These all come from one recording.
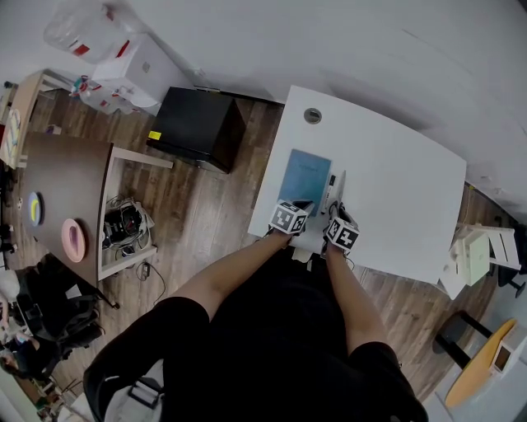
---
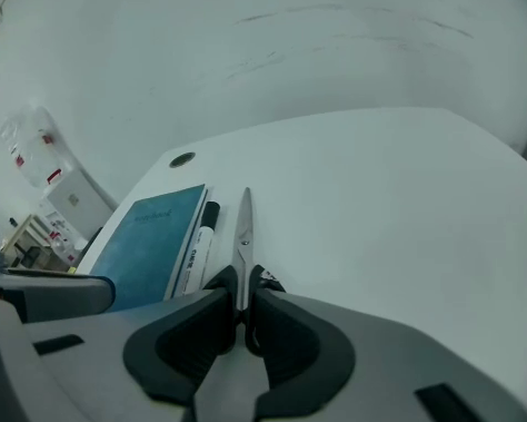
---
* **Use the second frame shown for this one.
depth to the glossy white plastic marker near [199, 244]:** 15.4 cm
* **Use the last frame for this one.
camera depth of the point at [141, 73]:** 41.3 cm
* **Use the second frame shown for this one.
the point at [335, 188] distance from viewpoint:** 19.2 cm
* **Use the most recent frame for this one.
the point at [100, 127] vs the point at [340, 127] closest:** the point at [340, 127]
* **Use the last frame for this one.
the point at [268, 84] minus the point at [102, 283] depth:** 40.4 cm
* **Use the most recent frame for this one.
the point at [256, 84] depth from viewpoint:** 48.6 cm
